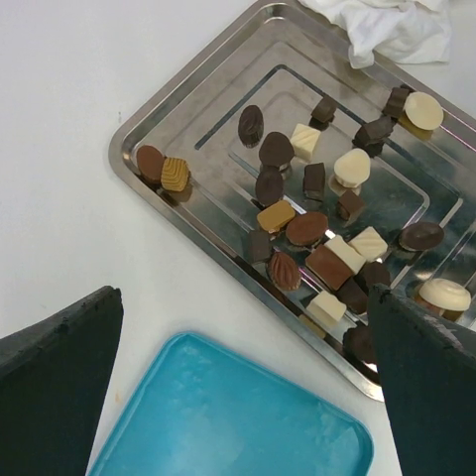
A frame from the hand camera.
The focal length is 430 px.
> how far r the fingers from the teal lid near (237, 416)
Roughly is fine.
approx. 23 centimeters
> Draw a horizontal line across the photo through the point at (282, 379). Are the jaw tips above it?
yes
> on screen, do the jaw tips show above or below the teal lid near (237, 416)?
above
